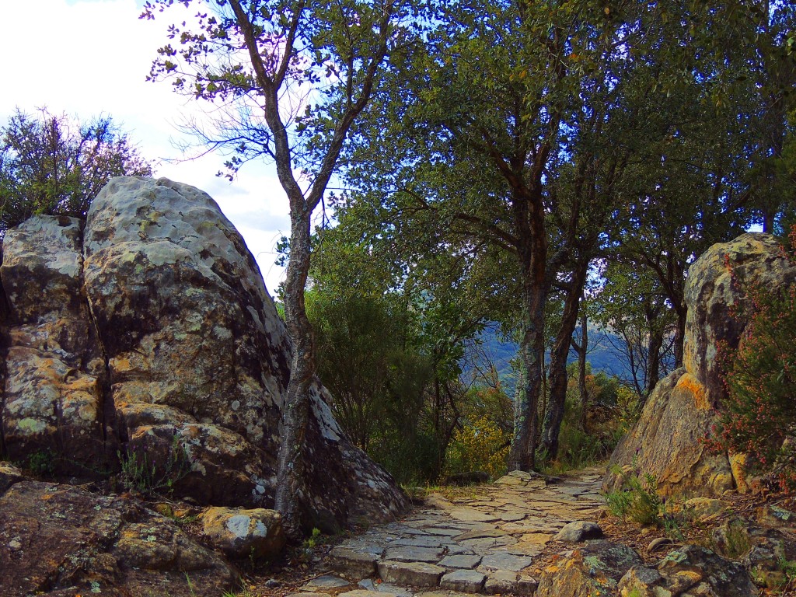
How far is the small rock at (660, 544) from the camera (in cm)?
516.4
